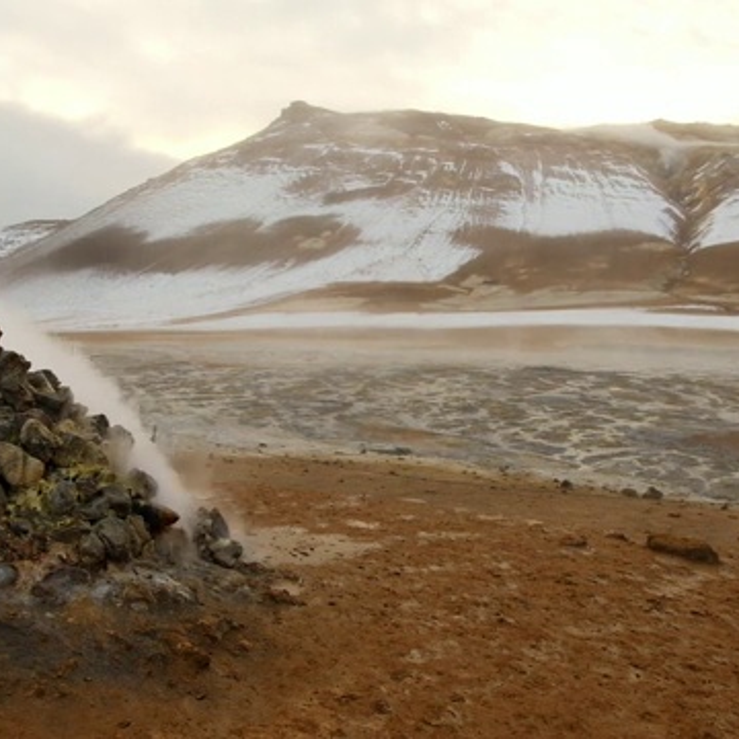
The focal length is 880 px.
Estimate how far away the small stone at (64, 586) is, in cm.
540.6
